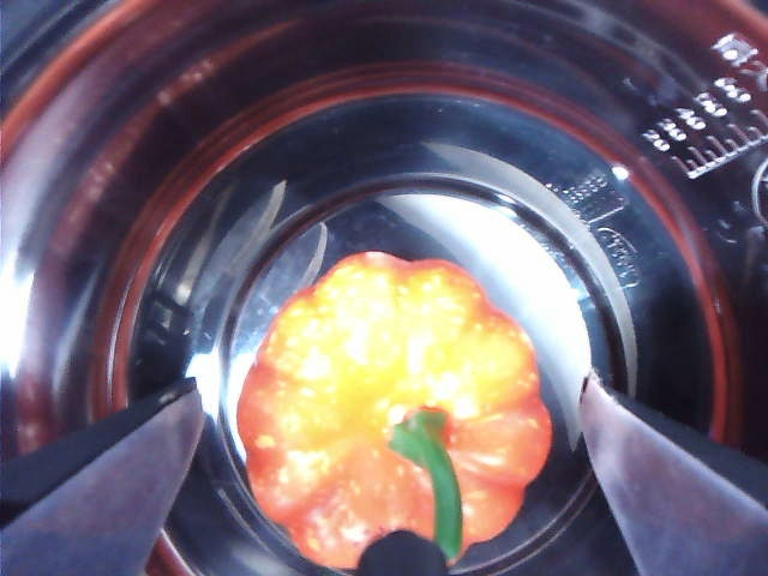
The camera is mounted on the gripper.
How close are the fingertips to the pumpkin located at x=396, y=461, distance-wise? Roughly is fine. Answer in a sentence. That's about 2 centimeters.
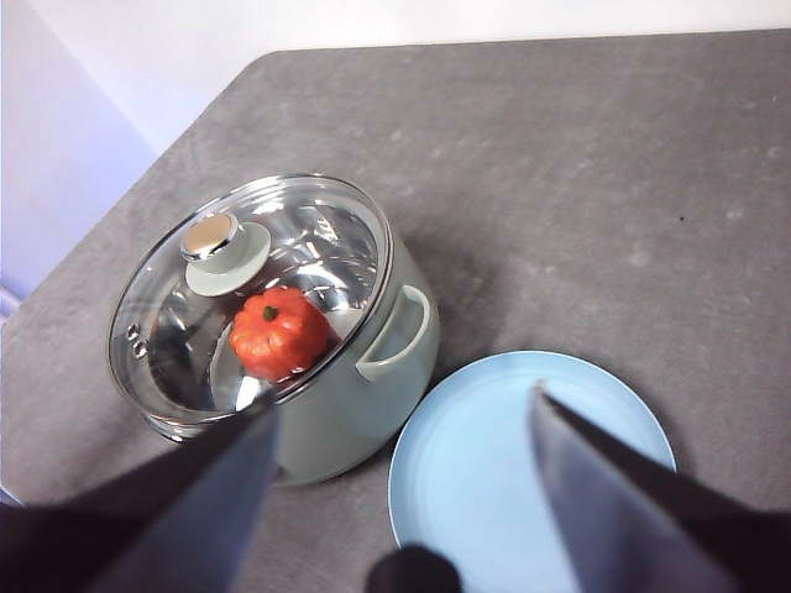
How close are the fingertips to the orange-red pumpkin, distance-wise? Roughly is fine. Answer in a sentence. That's about 33 centimeters.
